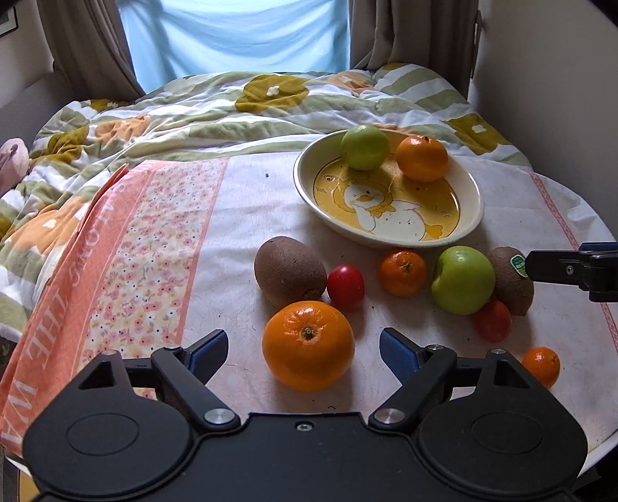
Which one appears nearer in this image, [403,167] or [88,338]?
[88,338]

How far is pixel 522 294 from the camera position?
0.184m

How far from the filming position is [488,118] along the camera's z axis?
100.9cm

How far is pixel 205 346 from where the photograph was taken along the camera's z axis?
0.398ft

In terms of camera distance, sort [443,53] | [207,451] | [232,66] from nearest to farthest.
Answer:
[207,451]
[443,53]
[232,66]

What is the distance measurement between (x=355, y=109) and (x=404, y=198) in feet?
2.002

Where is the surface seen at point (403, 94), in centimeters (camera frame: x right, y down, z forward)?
(38.4, -67.5, 92.0)

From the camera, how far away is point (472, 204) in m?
0.259

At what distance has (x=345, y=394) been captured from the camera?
18.4cm

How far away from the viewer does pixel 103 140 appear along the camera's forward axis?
0.784 metres

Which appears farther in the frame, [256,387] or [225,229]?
[225,229]

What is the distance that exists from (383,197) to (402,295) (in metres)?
0.124

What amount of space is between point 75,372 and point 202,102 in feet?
3.376

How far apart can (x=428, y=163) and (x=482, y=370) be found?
25.7 cm

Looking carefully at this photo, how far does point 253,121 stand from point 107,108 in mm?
928

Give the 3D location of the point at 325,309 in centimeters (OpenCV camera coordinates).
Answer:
(1.3, 2.6, 18.0)

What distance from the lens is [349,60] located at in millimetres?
1110

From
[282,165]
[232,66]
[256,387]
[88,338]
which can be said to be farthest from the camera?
[232,66]

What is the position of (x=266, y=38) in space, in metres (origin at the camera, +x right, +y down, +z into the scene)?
(-0.191, -1.170, 1.112)

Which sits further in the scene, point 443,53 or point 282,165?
point 443,53

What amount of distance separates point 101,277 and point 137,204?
4.47 inches

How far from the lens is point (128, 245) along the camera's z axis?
27.7cm

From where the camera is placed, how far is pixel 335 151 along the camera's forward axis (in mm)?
332
